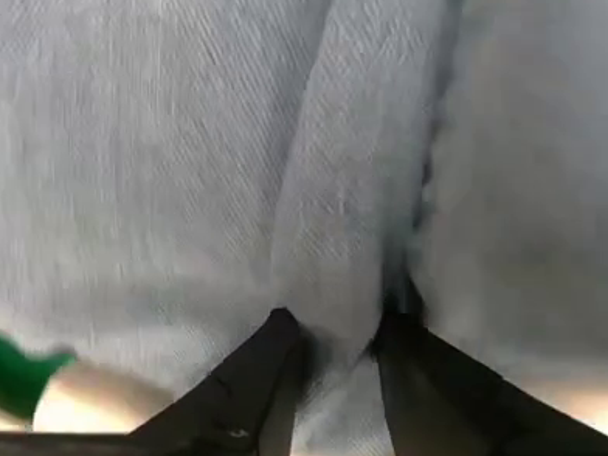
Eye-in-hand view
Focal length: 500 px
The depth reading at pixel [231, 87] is 3.9 in.
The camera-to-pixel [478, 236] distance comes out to 4.0 in.
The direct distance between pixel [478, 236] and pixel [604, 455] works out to 2.6 in.
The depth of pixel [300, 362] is 3.8 in.
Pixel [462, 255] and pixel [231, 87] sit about 2.2 in from each other.
